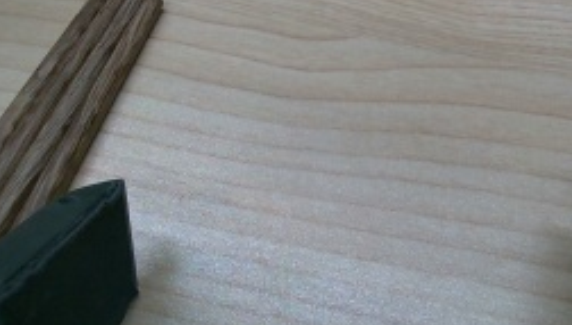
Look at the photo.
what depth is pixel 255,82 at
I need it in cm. 12.2 cm
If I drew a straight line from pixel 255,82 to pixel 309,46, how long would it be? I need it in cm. 1.8 cm
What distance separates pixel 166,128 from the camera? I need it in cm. 11.7 cm
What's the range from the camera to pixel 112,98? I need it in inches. 4.7 in
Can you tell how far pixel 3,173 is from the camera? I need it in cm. 10.9 cm
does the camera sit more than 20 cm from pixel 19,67 No
